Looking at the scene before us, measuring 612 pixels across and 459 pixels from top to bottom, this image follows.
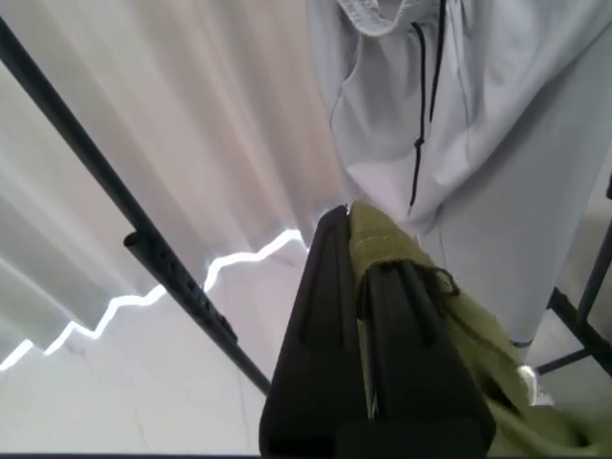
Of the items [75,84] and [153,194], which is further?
[153,194]

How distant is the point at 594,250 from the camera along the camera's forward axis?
43.03 inches

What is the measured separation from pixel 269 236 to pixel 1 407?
0.967 meters

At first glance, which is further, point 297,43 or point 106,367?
point 106,367

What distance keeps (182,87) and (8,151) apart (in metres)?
0.431

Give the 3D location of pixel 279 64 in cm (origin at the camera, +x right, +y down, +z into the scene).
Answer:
(-6.4, -40.7, 101.8)

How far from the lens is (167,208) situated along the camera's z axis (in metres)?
1.210

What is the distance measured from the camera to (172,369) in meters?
1.196

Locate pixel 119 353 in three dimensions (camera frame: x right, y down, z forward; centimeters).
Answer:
(-57.8, 38.5, 128.3)

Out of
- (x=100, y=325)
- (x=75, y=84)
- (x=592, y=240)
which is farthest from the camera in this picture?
(x=100, y=325)

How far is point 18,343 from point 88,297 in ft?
0.981

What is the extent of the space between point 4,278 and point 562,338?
1496 mm

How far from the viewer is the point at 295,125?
1138 mm

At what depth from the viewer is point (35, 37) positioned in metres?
0.853

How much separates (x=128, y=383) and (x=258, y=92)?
90.1 cm

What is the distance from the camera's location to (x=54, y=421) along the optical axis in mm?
1181

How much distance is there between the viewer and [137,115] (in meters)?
1.010

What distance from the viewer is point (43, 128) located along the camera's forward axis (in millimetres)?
957

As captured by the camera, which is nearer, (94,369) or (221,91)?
(221,91)

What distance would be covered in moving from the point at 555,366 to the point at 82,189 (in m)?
1.246

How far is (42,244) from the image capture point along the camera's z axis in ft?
3.797

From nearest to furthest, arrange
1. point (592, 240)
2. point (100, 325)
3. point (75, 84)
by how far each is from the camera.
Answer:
point (75, 84) < point (592, 240) < point (100, 325)

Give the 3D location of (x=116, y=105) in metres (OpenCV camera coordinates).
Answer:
(-0.448, -0.295, 0.983)
